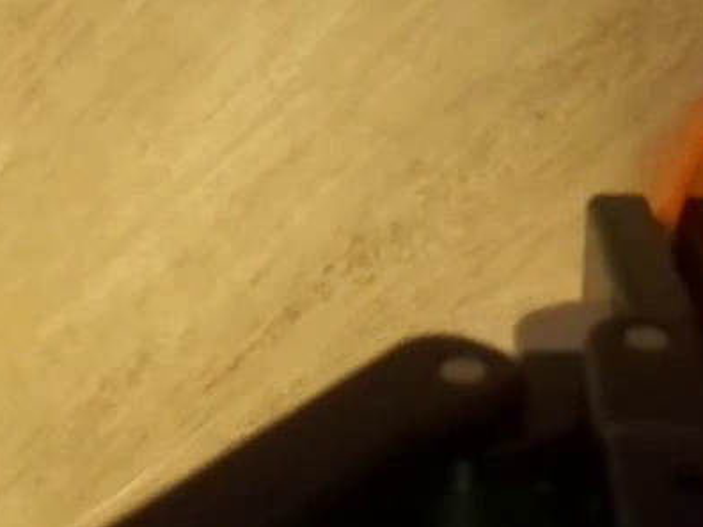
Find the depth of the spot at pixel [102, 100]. I'd estimate 26.7 cm.
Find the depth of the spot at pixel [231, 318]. I'd estimate 27.2 cm.
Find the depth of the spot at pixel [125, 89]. I'd estimate 26.5 cm.
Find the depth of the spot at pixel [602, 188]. I'd estimate 25.1 cm.
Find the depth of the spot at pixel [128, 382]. I'd estimate 27.9 cm.
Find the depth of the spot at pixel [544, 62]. I'd estimate 24.8 cm.
